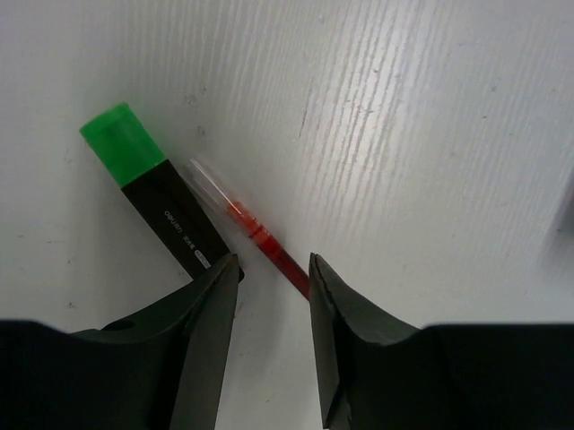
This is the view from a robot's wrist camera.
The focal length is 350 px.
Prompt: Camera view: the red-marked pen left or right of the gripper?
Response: left

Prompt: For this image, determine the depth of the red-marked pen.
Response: 0.180 m

